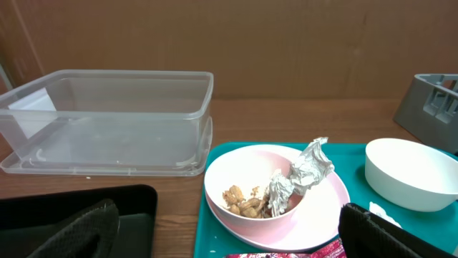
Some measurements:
Relative to the wide pale pink bowl at pixel (244, 168), where is the teal tray at pixel (433, 226) along the camera's left/right, up/down and forward/back axes? Give it in mm. Roughly is fine.
227 to the right, 63 down and 51 back
Answer right or left: where is the red wrapper at pixel (334, 248) relative to the teal tray at pixel (433, 226) in the photo?
left
Up or down in the image: which way must the wide pale pink bowl at pixel (244, 168) move to reach the red wrapper at pixel (334, 248)?
down
